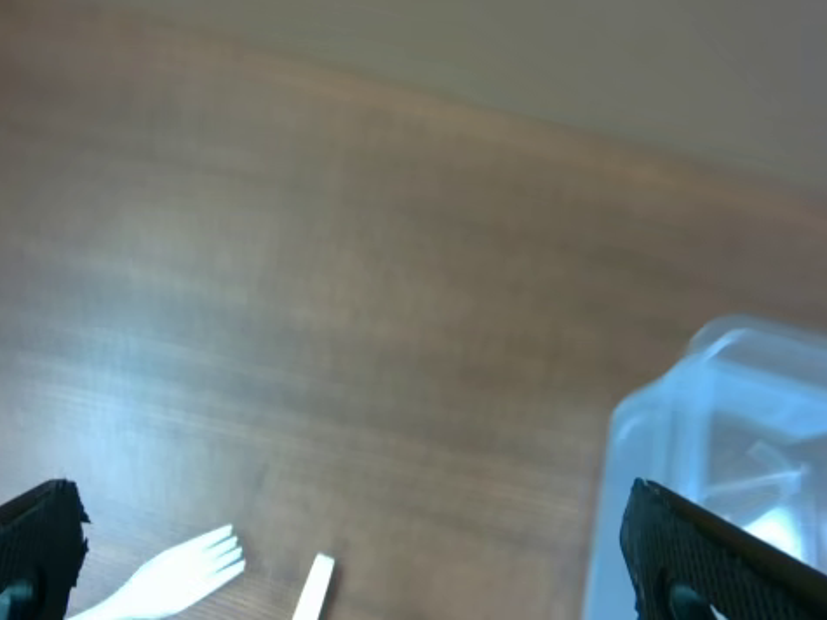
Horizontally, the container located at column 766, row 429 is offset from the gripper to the right.
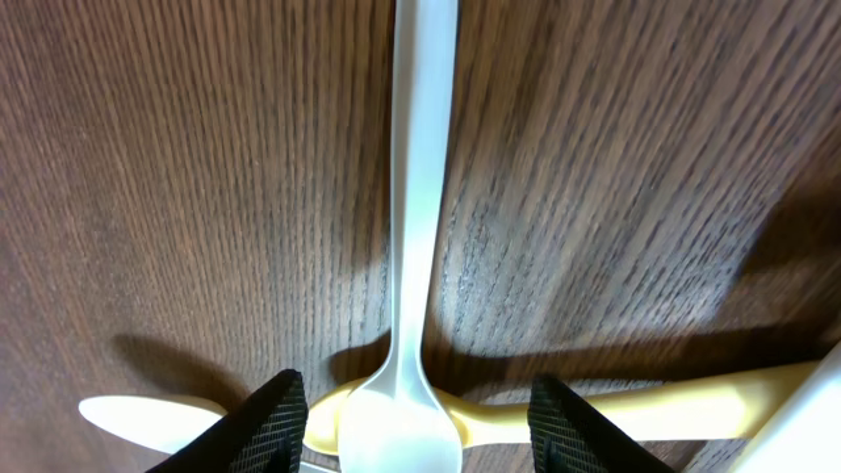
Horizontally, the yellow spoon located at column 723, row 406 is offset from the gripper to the right.
